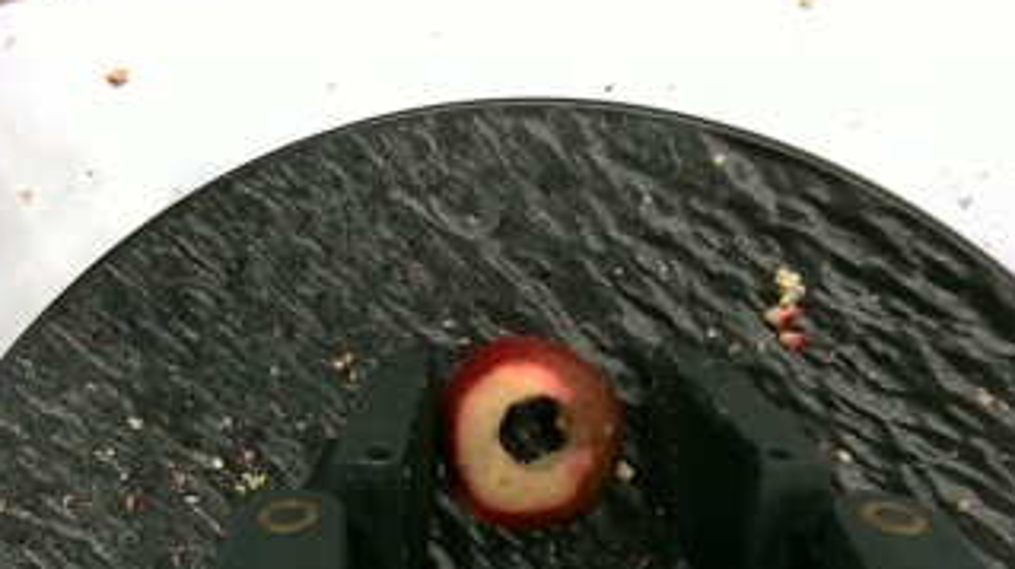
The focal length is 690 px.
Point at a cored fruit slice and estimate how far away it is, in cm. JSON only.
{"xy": [532, 430], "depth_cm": 10.2}
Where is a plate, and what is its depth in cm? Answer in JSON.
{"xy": [800, 208], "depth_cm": 10.8}
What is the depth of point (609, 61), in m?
0.14
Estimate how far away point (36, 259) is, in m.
0.14
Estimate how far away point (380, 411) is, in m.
0.08
